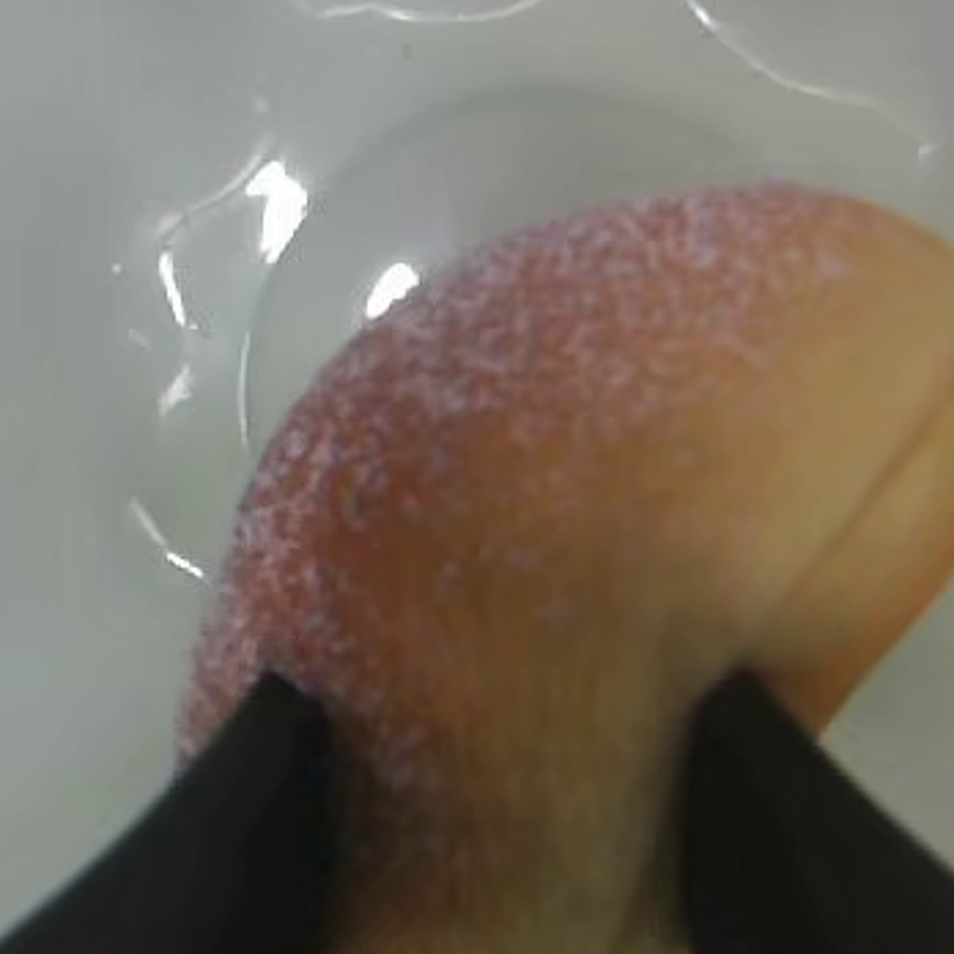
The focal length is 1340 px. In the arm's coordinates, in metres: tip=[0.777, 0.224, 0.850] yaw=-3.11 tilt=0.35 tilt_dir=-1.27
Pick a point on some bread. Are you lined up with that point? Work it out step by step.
Bread: at (673, 445)
Spot straight below the gripper: (507, 770)
Gap right in the picture ≈ 0.014 m
Gap up in the picture ≈ 0.031 m
Picture right, in the arm's axes = (cos(yaw), sin(yaw)) = (cos(-3.11), sin(-3.11)) = (-1.000, -0.032)
Picture up, in the arm's axes = (-sin(yaw), cos(yaw)) = (0.032, -1.000)
Move = gap right × picture right + gap up × picture up = 0.014 × (-1.000, -0.032) + 0.031 × (0.032, -1.000) = (-0.013, -0.031) m
New position = tip + move = (0.777, 0.224) + (-0.013, -0.031) = (0.764, 0.193) m
Distance to move = √((-0.013)² + (-0.031)²) = 0.034 m
Lined up (within 0.02 m)? 0.034 ≥ 0.02, so no
